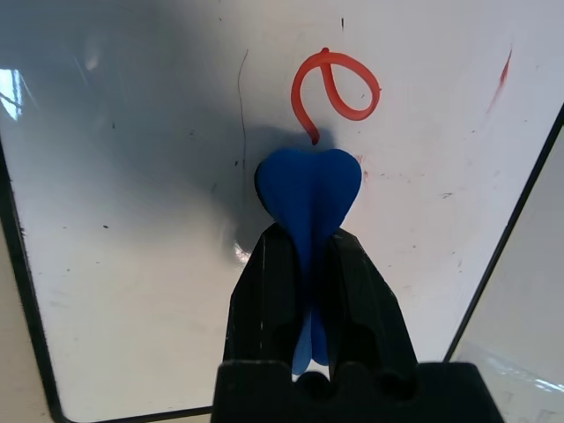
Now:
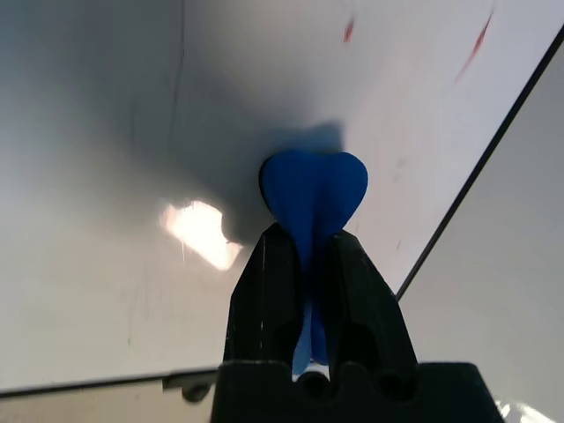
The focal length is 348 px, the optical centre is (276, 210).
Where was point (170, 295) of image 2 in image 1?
hidden
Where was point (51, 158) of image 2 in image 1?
[152, 230]
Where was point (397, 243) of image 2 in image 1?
[440, 264]
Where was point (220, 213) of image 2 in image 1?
hidden
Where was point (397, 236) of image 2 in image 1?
[438, 258]
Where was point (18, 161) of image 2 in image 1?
[132, 235]
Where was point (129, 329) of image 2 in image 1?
[215, 354]
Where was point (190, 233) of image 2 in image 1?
hidden
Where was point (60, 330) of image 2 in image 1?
[163, 357]
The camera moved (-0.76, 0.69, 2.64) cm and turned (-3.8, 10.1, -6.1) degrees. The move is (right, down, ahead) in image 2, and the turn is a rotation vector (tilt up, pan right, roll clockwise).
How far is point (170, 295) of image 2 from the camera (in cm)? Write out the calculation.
Same point in image 1: hidden, so can't triangulate
Estimated depth ≈ 12.8 cm
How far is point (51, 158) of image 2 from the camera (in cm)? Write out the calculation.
Same point in image 1: (152, 230)
Lens distortion: small
Without the rotation = (152, 230) rotated by (3.8, -10.1, 6.1) degrees = (77, 190)
Parallax in y = 190 − 158 = 32 px
Pixels from centre = 190 − 210 = -20 px
Depth = (focal length × move down − pixels from centre × move ahead) / parallax = (348 × 0.69 − (-20) × 2.64) / 32 = (240.12 − (-52.8)) / 32 = 292.92 / 32 = 9.2 cm
